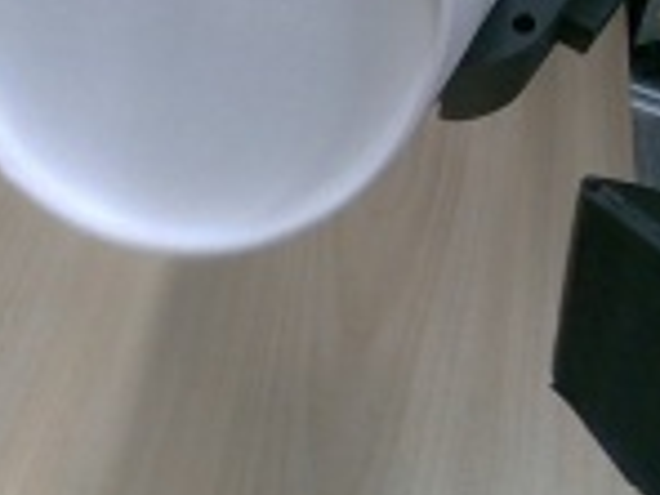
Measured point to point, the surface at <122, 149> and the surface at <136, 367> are 12.1 centimeters apart.
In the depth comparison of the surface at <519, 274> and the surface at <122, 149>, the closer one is the surface at <122, 149>.
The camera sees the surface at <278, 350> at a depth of 22.6 centimeters.
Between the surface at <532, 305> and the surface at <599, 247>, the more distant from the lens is the surface at <532, 305>.
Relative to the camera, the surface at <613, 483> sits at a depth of 24.0 centimeters.
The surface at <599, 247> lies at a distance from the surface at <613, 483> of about 16.2 centimeters.
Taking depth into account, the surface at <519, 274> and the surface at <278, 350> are 7.3 centimeters apart.
